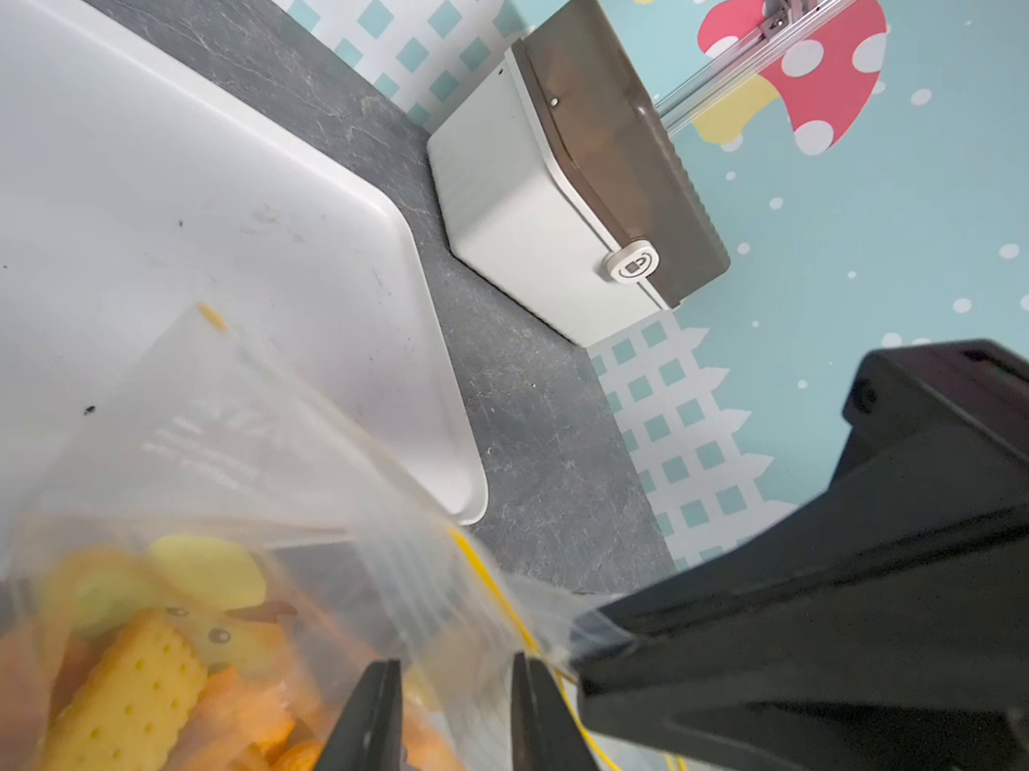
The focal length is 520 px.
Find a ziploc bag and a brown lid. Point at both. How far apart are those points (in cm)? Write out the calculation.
Ziploc bag: pixel (114, 739), depth ≈ 13.3 cm
Brown lid: pixel (602, 126), depth ≈ 44.4 cm
Offset across the image ≈ 36.5 cm
Depth offset = 44.4 − 13.3 = 31.1 cm
Distance = √(offset across the image² + depth offset²) = √(36.5² + 31.1²) = 48.0 cm
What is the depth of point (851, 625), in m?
0.081
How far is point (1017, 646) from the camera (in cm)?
7.0
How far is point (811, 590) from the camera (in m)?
0.088
